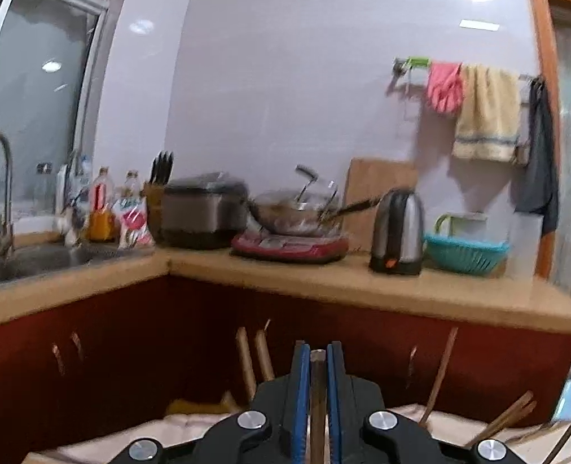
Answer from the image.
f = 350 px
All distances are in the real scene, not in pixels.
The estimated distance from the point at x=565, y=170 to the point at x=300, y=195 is 1.227 m.
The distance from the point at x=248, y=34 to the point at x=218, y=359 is 1.395 m.
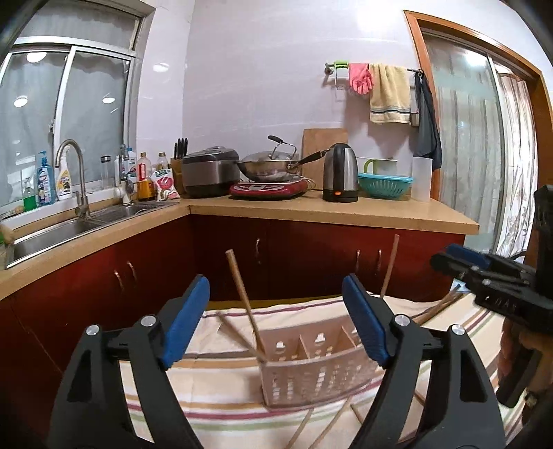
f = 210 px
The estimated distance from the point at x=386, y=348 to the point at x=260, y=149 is 1.311 m.
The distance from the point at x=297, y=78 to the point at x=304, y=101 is 0.168 m.
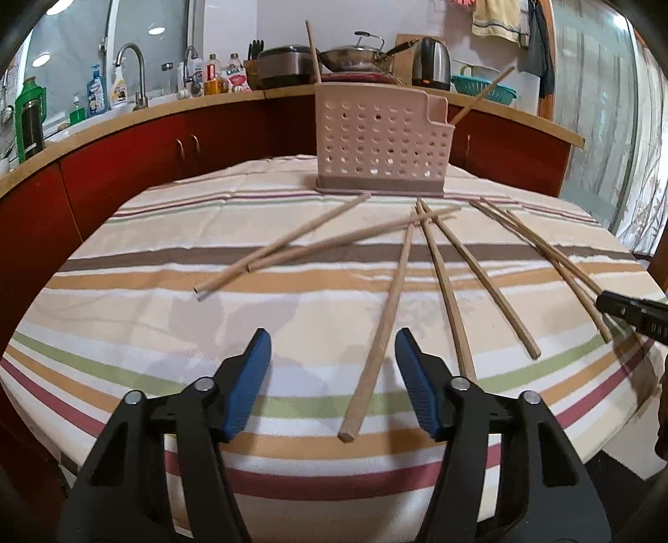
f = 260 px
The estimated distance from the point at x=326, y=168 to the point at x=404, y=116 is 0.121 m.
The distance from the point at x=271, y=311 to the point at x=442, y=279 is 0.130 m.
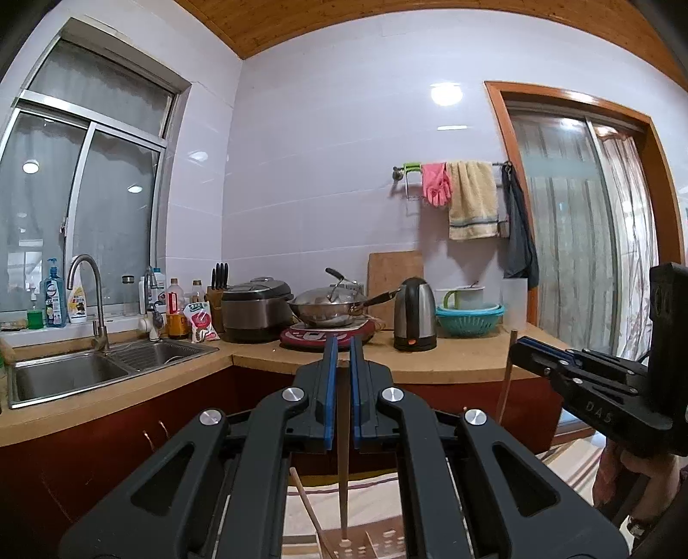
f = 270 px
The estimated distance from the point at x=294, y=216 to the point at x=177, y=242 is 0.671 m.
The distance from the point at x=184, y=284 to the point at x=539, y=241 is 2.005 m.
